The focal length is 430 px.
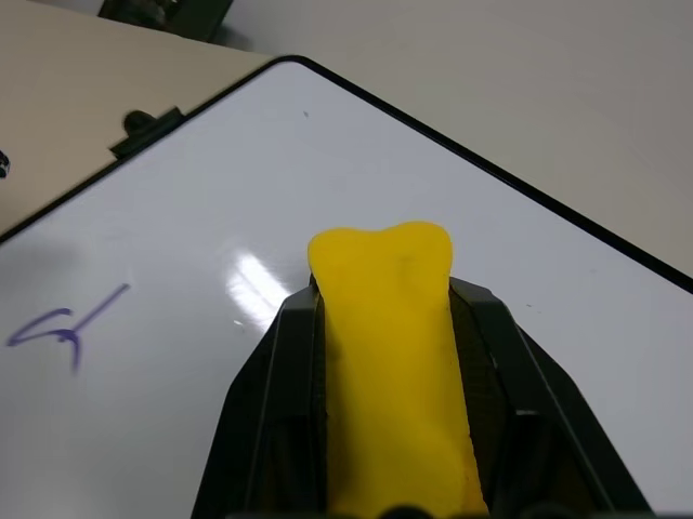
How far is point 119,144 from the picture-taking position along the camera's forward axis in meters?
0.17

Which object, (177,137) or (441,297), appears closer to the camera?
(441,297)

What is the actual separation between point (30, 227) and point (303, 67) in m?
0.12

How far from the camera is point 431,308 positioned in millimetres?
92

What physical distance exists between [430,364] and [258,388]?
36 millimetres

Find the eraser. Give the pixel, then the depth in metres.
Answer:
(386, 324), 0.090 metres

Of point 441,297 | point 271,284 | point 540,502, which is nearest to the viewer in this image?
point 540,502

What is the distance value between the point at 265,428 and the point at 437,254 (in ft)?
0.19

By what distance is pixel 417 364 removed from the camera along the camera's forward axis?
8.5cm

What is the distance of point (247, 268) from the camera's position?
13.7 centimetres

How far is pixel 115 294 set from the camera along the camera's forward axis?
135 millimetres

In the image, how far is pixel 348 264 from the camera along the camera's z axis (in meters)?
0.10

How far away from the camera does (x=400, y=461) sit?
7.5 cm

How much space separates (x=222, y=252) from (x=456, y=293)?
0.08m

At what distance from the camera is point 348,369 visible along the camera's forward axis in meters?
0.09

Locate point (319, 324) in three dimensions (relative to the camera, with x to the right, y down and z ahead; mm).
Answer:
(-4, 13, 86)

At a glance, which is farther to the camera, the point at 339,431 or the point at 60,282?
the point at 60,282

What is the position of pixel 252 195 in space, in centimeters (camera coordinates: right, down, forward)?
(-3.1, -2.2, 15.0)
